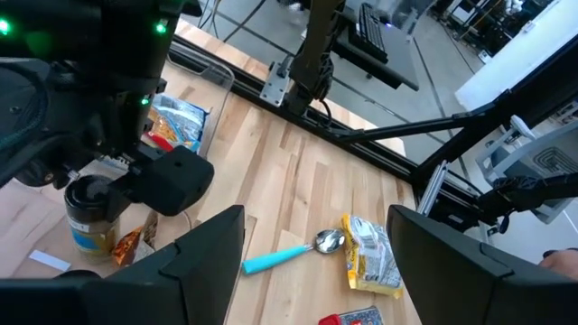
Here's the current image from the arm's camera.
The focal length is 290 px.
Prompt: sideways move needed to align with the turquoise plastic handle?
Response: Just about 5.0 cm left.

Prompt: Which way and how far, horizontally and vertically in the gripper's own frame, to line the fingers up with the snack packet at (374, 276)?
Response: The gripper should go 12.1 cm right and 27.0 cm down.

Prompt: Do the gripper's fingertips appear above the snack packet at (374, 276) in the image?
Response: Yes.

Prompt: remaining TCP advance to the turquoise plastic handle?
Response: It's 24.7 cm.

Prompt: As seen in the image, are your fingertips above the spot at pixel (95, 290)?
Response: Yes.

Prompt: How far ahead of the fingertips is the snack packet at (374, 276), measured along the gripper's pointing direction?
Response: 28.0 cm in the pointing direction.

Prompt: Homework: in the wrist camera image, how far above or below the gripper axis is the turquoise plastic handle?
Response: 21.6 cm down in the tool frame.

